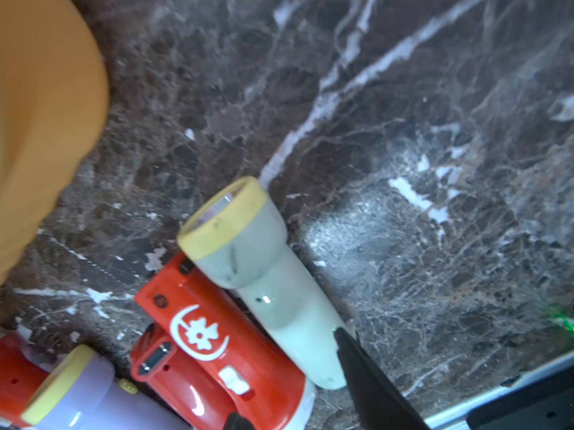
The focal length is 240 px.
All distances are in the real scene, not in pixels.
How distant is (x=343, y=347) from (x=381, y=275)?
0.244 feet

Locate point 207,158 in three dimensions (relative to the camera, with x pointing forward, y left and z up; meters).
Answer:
(0.140, 0.047, 0.031)

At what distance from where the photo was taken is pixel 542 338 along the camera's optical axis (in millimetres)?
158

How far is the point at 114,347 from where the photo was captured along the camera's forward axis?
0.627 ft

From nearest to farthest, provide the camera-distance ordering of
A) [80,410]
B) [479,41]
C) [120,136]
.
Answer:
1. [479,41]
2. [120,136]
3. [80,410]

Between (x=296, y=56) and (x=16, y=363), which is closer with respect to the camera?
(x=296, y=56)

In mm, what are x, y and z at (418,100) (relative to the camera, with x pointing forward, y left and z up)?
(124, -65, 53)

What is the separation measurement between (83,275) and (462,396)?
0.284 meters

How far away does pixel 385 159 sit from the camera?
0.133 meters

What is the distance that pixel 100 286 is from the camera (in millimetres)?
173

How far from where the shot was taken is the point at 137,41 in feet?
0.404

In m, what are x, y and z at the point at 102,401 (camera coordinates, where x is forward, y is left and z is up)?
(0.177, 0.142, -0.133)

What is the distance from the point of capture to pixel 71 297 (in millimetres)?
178

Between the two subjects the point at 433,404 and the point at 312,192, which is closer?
the point at 312,192

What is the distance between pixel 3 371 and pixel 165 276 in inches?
6.79

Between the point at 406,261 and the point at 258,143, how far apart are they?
109 mm

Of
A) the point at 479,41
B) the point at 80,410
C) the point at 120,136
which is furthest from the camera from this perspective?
the point at 80,410

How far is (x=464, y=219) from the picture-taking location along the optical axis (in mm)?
139

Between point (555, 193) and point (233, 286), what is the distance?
17.1 cm

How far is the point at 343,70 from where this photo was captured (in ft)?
0.399

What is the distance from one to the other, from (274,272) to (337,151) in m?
0.070

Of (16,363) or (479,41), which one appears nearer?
(479,41)

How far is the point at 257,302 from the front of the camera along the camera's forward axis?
127 mm
